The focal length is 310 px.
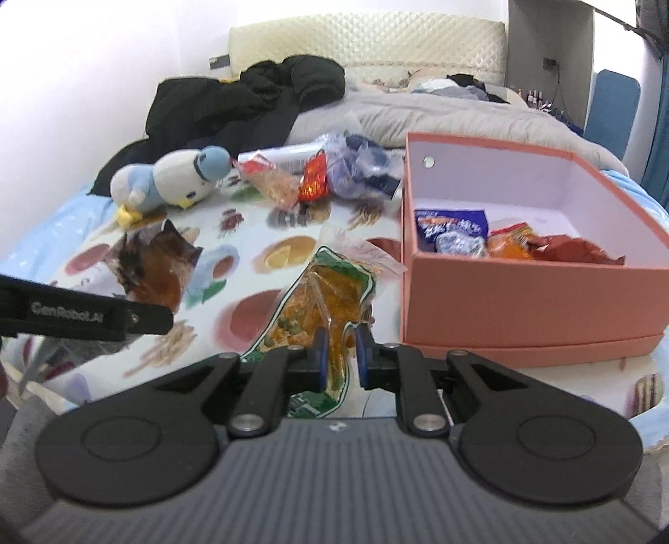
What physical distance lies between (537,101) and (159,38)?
2.562 metres

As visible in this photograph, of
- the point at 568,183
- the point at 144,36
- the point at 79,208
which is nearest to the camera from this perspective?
the point at 568,183

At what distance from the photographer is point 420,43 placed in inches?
59.46

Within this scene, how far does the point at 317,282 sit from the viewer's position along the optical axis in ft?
0.494

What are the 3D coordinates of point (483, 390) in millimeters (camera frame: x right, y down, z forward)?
(35, 32, 64)

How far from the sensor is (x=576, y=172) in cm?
38.5

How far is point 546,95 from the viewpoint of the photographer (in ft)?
4.985

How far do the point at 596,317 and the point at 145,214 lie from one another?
717mm

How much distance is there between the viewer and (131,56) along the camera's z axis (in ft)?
3.994

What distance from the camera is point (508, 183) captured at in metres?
0.454

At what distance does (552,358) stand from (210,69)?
94.41 inches

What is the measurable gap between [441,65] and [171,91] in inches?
62.79

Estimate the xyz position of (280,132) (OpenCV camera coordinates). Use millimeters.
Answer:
(-142, -309, 707)

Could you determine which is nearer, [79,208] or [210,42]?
[79,208]

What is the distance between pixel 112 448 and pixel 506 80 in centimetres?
223.0

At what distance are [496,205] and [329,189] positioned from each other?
0.943 ft

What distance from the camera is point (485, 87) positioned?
131.6 cm

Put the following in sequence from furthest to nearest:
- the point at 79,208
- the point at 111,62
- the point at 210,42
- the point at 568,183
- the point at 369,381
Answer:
the point at 210,42 → the point at 111,62 → the point at 79,208 → the point at 568,183 → the point at 369,381

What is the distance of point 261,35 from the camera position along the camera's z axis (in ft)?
5.143

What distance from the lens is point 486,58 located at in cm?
148.6

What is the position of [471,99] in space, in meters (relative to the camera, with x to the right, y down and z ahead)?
(0.533, -0.642, 1.052)

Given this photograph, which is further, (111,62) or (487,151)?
(111,62)

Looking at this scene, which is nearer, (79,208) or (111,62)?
(79,208)
